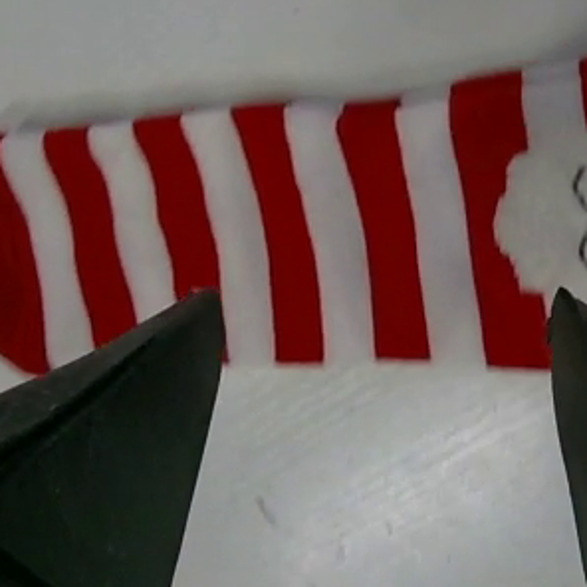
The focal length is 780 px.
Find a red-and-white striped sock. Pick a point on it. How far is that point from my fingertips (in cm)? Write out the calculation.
Where the fingertips would meet: at (383, 315), depth ≈ 14.9 cm
Red-and-white striped sock: at (415, 227), depth ≈ 22.6 cm
Ahead = object depth - fingertip depth = 22.6 - 14.9 = 7.7 cm
Right of the fingertips ≈ 0.7 cm
Down from the fingertips ≈ -1.6 cm
Distance = √(ahead² + right² + down²) = √(7.7² + 0.7² + (-1.6)²) = 7.9 cm
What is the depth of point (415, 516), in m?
0.247
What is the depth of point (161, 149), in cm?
23.8
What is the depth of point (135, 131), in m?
0.239
